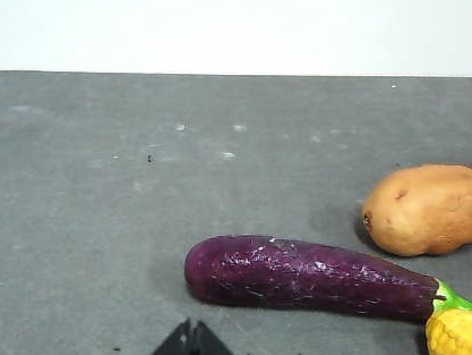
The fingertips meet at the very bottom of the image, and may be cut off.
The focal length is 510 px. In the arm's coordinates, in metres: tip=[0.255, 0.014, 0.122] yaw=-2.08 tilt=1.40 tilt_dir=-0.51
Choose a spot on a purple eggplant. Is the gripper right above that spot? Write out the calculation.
Purple eggplant: pixel (309, 277)
Going straight down, the gripper lands: below the picture
Offset right in the picture ~ 0.069 m
Offset up in the picture ~ 0.141 m
Picture right, in the arm's axes = (cos(yaw), sin(yaw)) = (cos(-2.08), sin(-2.08)) = (-0.487, -0.873)
Picture up, in the arm's axes = (-sin(yaw), cos(yaw)) = (0.873, -0.487)
Move = offset right * picture right + offset up * picture up = 0.069 * (-0.487, -0.873) + 0.141 * (0.873, -0.487) = (0.089, -0.129) m
Target = tip + move = (0.255, 0.014) + (0.089, -0.129) = (0.344, -0.115) m
Length of the move = sqrt(0.089**2 + (-0.129)**2) = 0.157 m
Lined up (within 0.02 m)? 0.157 >= 0.02, so no
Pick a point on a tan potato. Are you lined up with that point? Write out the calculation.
Tan potato: pixel (434, 208)
Going straight down, the gripper lands: below the picture
Offset right in the picture ~ 0.161 m
Offset up in the picture ~ 0.201 m
Picture right, in the arm's axes = (cos(yaw), sin(yaw)) = (cos(-2.08), sin(-2.08)) = (-0.487, -0.873)
Picture up, in the arm's axes = (-sin(yaw), cos(yaw)) = (0.873, -0.487)
Move = offset right * picture right + offset up * picture up = 0.161 * (-0.487, -0.873) + 0.201 * (0.873, -0.487) = (0.097, -0.238) m
Target = tip + move = (0.255, 0.014) + (0.097, -0.238) = (0.352, -0.224) m
Length of the move = sqrt(0.097**2 + (-0.238)**2) = 0.257 m
Lined up (within 0.02 m)? 0.257 >= 0.02, so no
